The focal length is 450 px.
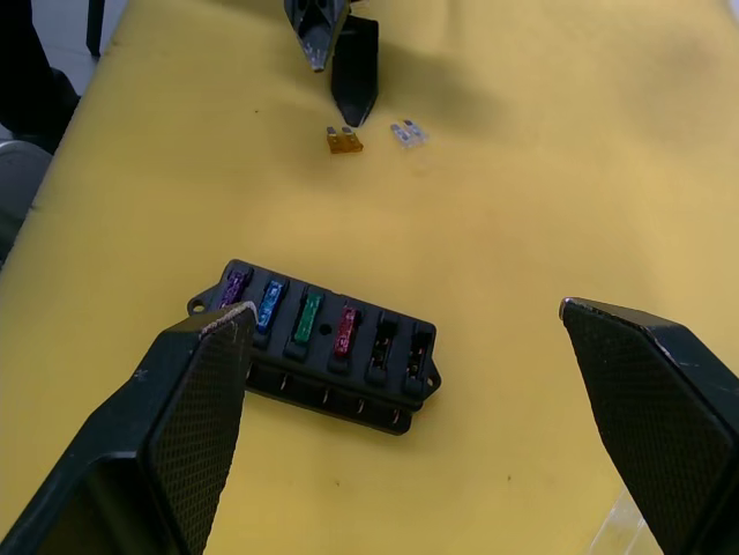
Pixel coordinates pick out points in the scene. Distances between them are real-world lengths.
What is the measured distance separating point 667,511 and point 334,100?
0.245 metres

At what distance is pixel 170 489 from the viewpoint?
6.0cm

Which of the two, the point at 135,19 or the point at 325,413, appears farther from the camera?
the point at 135,19

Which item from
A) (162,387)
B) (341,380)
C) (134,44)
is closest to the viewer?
(162,387)

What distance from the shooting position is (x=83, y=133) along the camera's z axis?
22.5cm

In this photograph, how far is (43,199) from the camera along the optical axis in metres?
0.205

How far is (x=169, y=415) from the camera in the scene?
0.197 ft

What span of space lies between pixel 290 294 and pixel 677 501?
142mm

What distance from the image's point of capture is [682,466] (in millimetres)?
65

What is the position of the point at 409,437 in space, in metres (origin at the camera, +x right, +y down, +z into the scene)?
(0.018, 0.069, 0.193)

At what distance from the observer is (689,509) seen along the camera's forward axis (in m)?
0.064

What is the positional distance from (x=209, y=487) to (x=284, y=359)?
9.5 cm

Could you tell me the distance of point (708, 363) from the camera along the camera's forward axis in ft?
0.218

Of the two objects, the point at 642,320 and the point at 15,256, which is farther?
the point at 15,256

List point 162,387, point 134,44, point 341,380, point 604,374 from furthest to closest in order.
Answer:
1. point 134,44
2. point 341,380
3. point 604,374
4. point 162,387

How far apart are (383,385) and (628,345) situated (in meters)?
0.107

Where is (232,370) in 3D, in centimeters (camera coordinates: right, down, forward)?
(-2.6, 1.8, 8.7)

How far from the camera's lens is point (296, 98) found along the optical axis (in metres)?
0.256

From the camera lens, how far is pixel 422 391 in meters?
0.175

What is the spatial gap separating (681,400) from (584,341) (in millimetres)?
31

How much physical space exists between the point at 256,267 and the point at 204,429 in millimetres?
117

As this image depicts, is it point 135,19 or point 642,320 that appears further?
point 135,19

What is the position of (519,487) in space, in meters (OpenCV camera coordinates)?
(0.063, 0.087, 0.183)
